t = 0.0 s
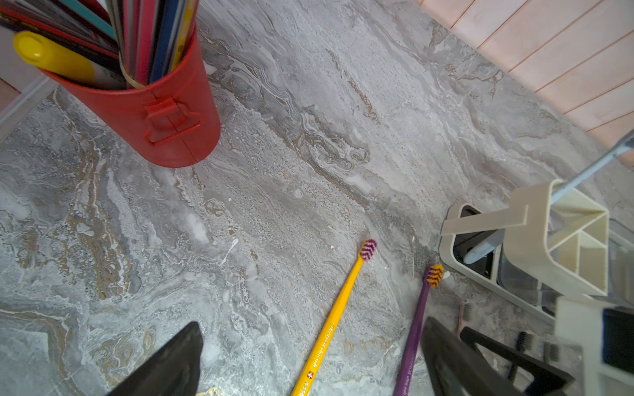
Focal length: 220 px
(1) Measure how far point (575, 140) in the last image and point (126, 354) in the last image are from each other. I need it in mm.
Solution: 706 millimetres.
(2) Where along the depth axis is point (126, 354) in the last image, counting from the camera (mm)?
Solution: 194 millimetres.
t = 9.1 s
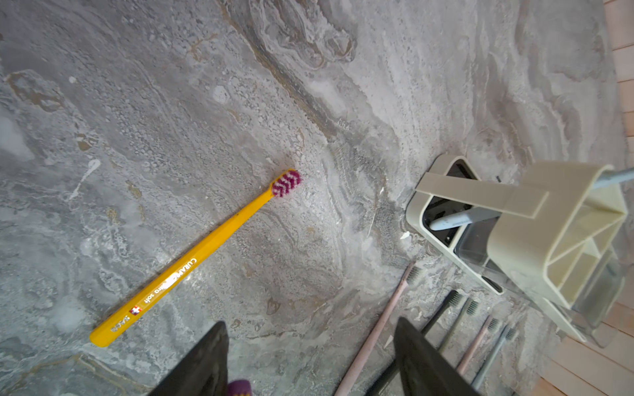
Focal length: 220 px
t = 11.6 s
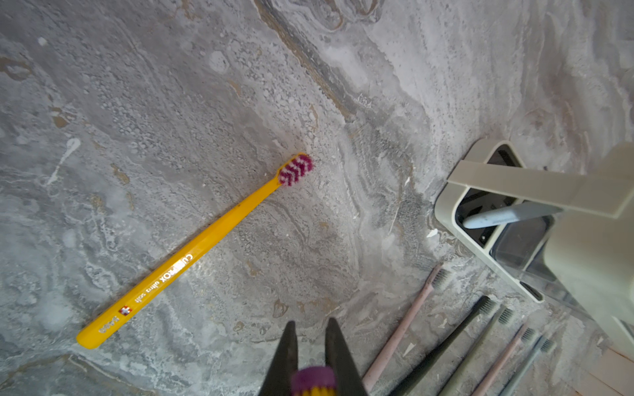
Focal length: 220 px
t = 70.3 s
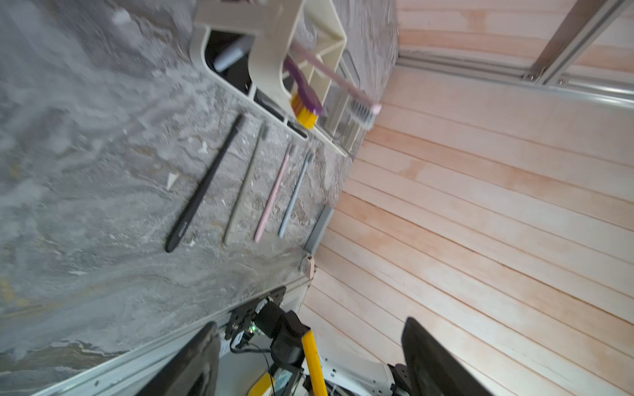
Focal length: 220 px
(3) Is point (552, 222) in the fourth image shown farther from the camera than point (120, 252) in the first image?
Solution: Yes.
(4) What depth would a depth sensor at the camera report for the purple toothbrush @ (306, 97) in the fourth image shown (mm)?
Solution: 134 millimetres.
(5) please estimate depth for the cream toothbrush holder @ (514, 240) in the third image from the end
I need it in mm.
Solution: 148 millimetres.
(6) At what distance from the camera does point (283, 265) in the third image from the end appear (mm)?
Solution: 196 millimetres.
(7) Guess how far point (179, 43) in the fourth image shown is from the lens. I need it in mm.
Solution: 199 millimetres.
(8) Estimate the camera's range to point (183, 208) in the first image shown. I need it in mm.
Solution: 228 millimetres.
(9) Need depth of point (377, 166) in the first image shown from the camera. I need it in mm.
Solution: 292 millimetres.
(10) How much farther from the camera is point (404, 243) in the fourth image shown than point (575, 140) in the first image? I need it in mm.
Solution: 308 millimetres.
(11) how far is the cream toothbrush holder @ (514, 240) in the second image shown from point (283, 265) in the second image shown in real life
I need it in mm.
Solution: 170 millimetres.
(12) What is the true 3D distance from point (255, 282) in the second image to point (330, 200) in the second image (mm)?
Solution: 92 millimetres.
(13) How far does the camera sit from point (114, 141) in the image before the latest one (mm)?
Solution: 120 millimetres.
